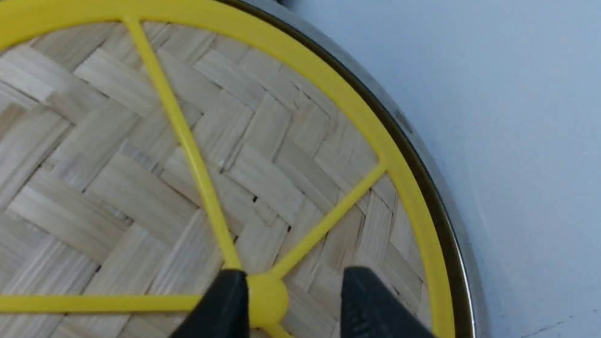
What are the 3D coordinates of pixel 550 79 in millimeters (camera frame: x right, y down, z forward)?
(91, -32, 205)

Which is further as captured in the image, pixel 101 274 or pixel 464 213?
pixel 464 213

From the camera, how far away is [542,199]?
8.45 inches

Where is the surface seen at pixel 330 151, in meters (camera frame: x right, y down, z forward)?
(0.011, -0.007, 0.206)

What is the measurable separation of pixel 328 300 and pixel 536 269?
0.093m

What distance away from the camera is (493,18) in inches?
8.83

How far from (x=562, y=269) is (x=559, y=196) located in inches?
1.09

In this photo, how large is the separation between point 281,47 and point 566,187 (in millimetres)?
117

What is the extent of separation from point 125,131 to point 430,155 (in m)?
0.142

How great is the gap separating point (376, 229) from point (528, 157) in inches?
2.62

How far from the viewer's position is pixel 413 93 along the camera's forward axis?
0.274 meters

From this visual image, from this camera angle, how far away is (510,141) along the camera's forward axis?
22.4 centimetres

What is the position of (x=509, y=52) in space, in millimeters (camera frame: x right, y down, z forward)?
(81, -45, 219)

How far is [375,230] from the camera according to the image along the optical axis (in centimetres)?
20.6

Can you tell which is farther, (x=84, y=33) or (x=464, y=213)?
(x=464, y=213)

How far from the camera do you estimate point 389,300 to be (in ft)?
0.326

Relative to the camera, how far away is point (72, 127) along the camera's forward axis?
0.155 metres

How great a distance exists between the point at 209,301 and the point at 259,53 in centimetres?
12.9

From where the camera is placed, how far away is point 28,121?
5.92 inches

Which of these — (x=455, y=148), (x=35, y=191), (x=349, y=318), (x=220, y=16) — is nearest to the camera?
(x=349, y=318)

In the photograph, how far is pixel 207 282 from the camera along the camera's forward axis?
15.7 centimetres

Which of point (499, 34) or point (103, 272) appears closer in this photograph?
point (103, 272)

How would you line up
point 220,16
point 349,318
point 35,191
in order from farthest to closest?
point 220,16
point 35,191
point 349,318
